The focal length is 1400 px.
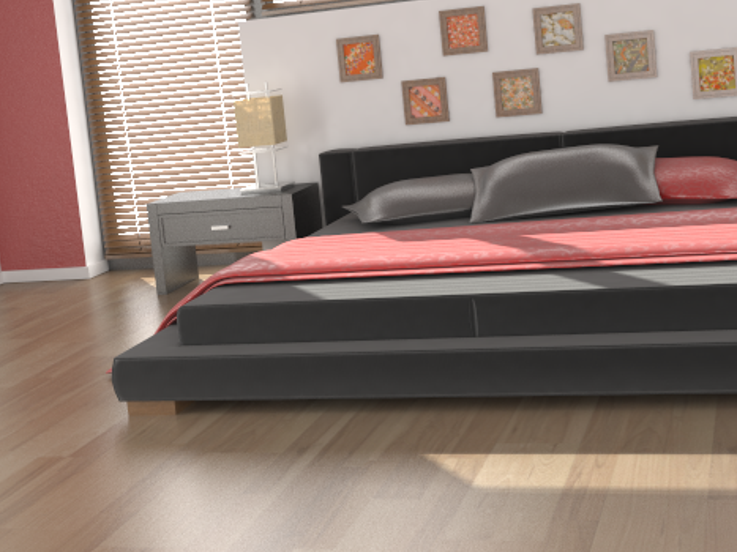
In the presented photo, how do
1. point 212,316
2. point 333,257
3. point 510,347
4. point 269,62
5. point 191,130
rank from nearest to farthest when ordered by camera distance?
point 510,347, point 212,316, point 333,257, point 269,62, point 191,130

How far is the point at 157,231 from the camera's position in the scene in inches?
248

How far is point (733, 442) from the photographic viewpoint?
354 centimetres

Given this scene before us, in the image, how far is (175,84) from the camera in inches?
272

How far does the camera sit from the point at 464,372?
3947 mm

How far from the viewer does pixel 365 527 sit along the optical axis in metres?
3.15

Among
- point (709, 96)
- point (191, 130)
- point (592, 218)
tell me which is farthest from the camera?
point (191, 130)

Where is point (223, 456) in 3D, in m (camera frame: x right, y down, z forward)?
(-0.39, 0.49, 3.77)

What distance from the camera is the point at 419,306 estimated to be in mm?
4110

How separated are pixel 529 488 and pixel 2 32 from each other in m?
4.56

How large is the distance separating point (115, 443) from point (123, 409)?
39cm

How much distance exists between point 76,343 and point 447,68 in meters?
2.08

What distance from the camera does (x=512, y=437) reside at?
3.73m

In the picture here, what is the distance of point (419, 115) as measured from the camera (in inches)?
250

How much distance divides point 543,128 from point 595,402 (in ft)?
8.05

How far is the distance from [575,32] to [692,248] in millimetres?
2088

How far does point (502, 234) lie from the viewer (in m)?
4.95

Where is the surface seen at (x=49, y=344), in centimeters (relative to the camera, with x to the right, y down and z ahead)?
(-126, 27, 547)

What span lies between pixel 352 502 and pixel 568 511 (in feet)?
1.65

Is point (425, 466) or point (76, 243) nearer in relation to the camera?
point (425, 466)

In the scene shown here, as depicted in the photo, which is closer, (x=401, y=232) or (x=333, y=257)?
(x=333, y=257)

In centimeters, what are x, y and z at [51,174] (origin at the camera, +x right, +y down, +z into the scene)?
(-161, -52, 699)

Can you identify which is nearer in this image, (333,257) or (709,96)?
(333,257)
